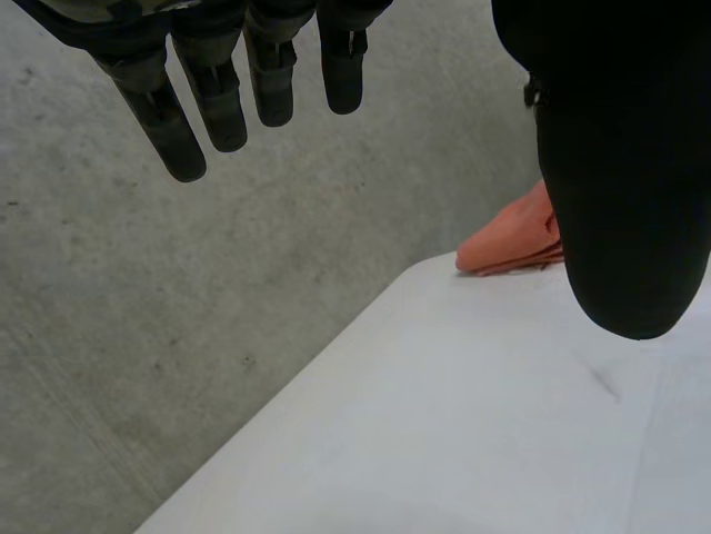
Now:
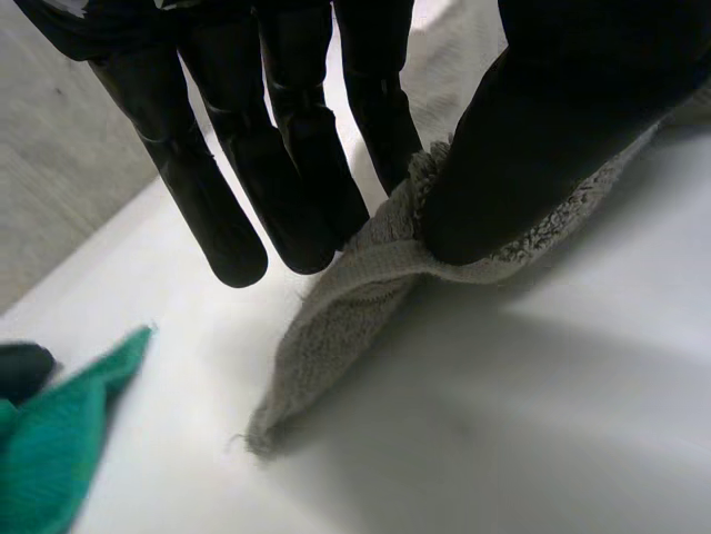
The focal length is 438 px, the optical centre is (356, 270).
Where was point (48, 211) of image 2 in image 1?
[123, 485]
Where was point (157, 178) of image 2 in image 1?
[228, 441]
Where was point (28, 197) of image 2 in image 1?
[109, 472]
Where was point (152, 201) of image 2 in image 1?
[226, 488]
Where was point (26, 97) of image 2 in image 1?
[130, 376]
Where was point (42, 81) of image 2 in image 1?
[147, 360]
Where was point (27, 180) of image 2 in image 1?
[112, 455]
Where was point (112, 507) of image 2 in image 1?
out of view
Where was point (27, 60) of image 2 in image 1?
[139, 344]
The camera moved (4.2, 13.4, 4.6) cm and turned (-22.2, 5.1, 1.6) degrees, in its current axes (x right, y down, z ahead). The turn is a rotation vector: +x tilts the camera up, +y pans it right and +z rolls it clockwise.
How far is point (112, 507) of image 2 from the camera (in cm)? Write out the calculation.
Match in image 1: out of view, so can't triangulate
Depth by eye ≈ 16.7 cm
